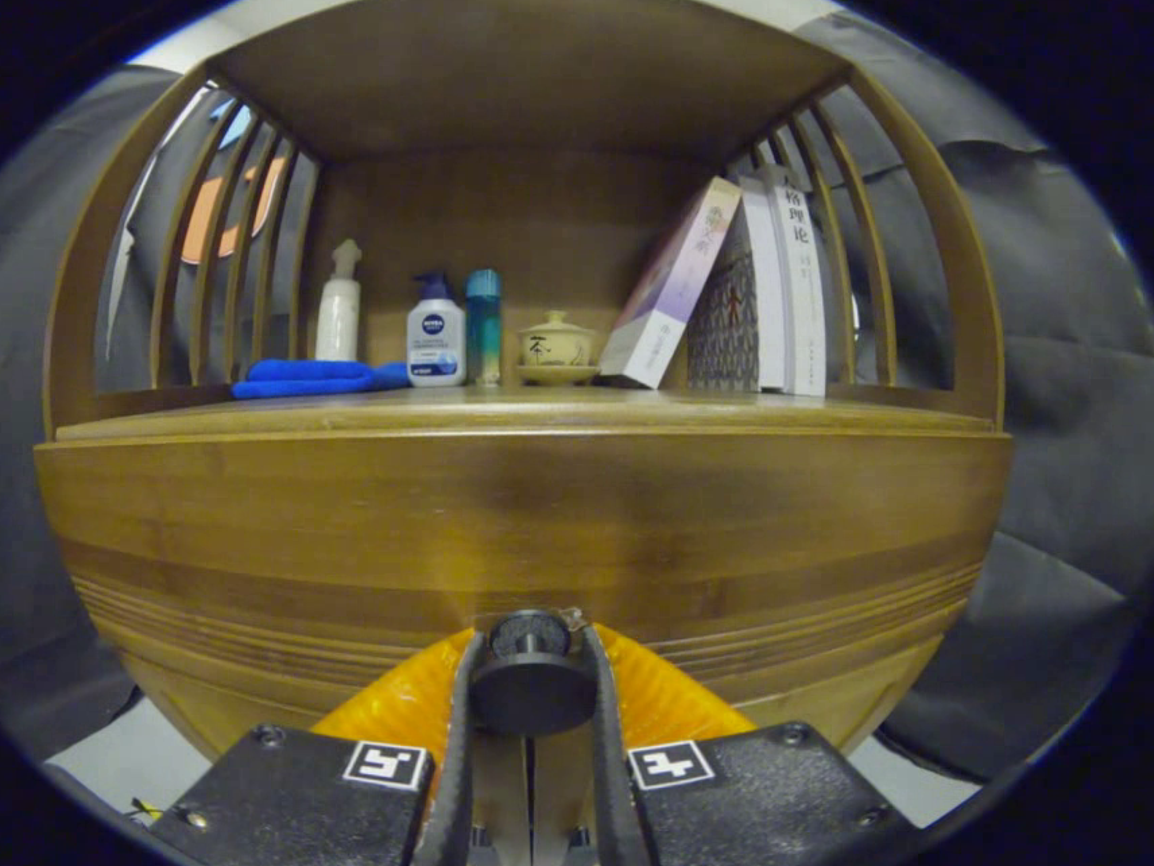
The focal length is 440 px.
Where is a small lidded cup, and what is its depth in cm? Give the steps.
Position in the image: (558, 348)
Endpoints: (519, 348), (595, 348)
Apparent span = 595 - 519 = 76 px
Actual span ≈ 8.1 cm
Depth = focal length * actual span / apparent span = 440 * 8.1 / 76 = 46.9 cm
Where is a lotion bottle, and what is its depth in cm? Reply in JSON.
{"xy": [436, 333], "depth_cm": 45.2}
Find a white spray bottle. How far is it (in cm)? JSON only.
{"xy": [337, 305], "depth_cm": 43.0}
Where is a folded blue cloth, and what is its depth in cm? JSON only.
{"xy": [313, 375], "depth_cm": 36.1}
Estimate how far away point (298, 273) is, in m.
0.43
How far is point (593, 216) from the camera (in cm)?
45.4
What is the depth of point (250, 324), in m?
0.36
